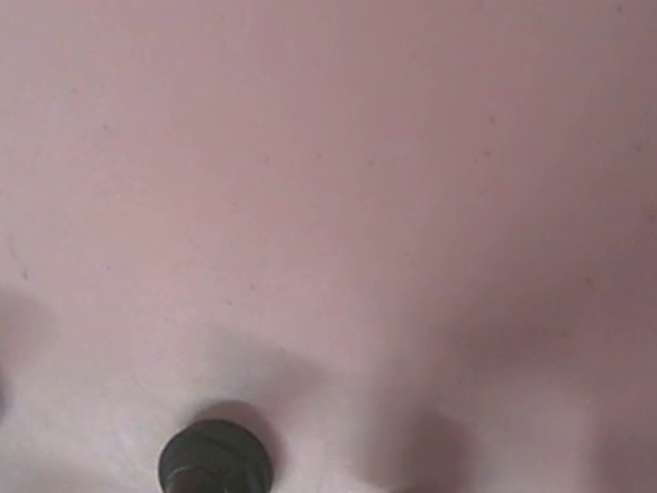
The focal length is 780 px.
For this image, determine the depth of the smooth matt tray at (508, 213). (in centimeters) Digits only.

9

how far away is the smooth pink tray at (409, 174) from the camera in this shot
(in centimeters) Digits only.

9

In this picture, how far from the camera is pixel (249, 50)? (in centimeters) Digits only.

10

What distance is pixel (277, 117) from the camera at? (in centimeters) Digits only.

10

